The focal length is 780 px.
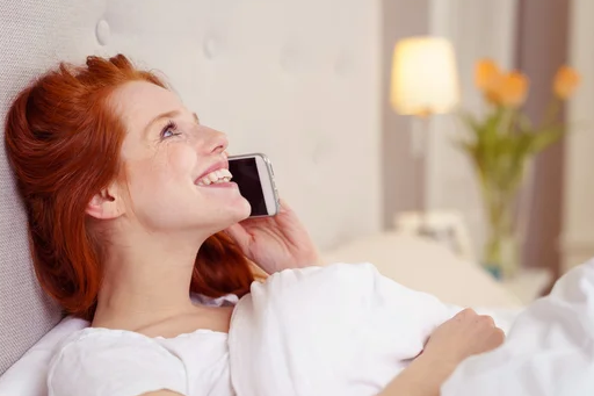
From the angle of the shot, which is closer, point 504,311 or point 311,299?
point 311,299

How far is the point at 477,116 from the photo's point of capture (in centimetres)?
300

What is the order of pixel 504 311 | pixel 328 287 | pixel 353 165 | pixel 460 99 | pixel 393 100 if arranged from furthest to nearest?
pixel 460 99, pixel 393 100, pixel 353 165, pixel 504 311, pixel 328 287

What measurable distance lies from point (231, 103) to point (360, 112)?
67 centimetres

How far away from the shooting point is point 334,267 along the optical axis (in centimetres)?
84

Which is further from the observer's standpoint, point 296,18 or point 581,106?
point 581,106

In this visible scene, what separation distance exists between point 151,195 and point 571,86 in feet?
6.82

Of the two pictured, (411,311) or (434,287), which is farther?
(434,287)

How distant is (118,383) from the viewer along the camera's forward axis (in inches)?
28.3

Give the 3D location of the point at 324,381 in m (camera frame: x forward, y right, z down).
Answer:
(0.76, 0.03, 0.18)

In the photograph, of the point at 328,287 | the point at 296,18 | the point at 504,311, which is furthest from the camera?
the point at 296,18

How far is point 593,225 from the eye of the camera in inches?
122

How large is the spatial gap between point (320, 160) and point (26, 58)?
0.84 m

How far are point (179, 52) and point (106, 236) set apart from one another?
0.39m

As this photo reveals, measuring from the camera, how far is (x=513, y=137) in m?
2.74

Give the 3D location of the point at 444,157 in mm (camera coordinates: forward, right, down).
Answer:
(2901, 550, -151)

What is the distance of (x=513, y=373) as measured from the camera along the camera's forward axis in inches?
26.2

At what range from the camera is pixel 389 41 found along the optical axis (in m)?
2.71

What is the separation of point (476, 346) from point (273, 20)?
81 centimetres

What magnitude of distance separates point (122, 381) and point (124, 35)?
1.72 feet

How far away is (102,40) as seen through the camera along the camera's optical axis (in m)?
1.02

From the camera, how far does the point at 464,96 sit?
296 centimetres

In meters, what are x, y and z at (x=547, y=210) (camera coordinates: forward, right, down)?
(3.31, 1.06, 0.05)
